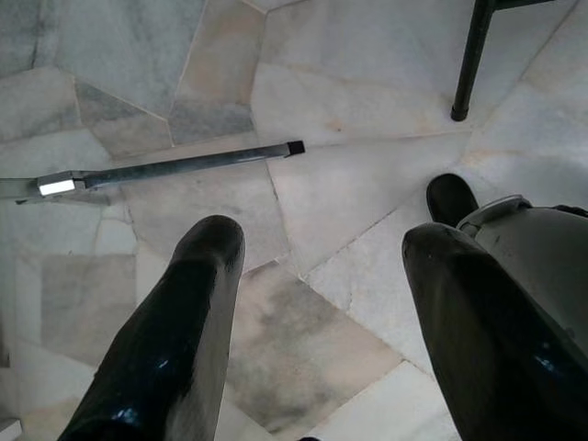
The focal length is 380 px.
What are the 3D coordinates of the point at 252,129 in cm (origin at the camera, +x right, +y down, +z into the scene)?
(-8.1, -16.0, 66.0)

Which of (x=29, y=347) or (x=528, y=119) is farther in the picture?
(x=29, y=347)

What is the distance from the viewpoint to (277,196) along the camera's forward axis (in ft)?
2.178

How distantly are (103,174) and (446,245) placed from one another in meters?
0.465

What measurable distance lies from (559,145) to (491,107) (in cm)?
11.4

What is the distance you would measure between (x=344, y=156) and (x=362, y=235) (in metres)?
0.137

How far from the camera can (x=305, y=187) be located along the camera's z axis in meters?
0.650

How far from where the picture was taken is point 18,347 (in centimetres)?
89.4

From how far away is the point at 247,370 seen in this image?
2.395 ft

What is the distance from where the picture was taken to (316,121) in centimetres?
63.1

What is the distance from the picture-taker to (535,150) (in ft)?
1.854

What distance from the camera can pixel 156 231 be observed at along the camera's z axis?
736 millimetres

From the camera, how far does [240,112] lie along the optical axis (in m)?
0.661

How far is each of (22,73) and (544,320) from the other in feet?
3.281

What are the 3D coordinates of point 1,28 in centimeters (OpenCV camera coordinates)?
(-61.7, -39.7, 77.5)

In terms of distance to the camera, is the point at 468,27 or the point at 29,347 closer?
the point at 468,27

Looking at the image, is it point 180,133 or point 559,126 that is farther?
point 180,133
